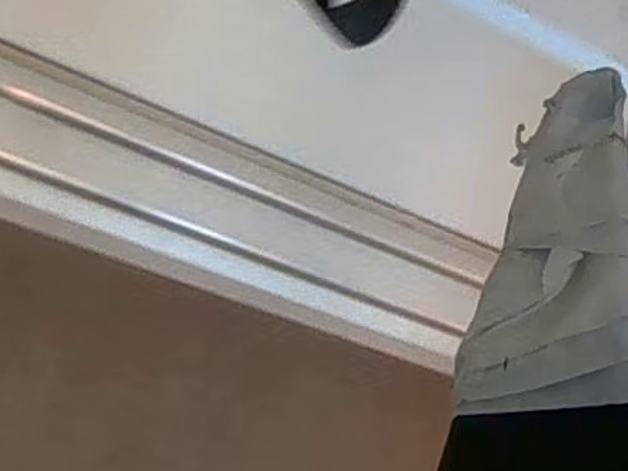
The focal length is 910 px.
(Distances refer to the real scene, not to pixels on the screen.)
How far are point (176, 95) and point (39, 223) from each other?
0.404 feet

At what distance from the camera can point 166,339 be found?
75.0 cm

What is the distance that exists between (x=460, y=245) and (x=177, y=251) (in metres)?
0.217

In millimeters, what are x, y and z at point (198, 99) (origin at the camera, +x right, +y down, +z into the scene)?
(-80, -99, 684)

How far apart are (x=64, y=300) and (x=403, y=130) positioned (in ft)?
0.911

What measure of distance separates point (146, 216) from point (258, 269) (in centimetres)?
8.6

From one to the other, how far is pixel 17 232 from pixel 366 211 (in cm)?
24.9

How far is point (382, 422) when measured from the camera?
79.5 cm

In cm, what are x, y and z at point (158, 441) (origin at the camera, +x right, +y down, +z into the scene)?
(-11.1, 15.3, 75.0)

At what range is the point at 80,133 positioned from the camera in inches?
26.28

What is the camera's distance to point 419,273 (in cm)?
73.0

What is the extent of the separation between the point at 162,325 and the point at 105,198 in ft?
0.405

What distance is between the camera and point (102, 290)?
0.737 metres

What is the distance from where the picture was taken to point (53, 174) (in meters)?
0.664

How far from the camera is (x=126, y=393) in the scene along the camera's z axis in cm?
74.3

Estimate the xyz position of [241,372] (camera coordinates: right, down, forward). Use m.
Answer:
(-0.052, 0.107, 0.764)

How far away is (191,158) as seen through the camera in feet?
2.254

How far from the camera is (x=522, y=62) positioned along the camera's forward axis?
742mm
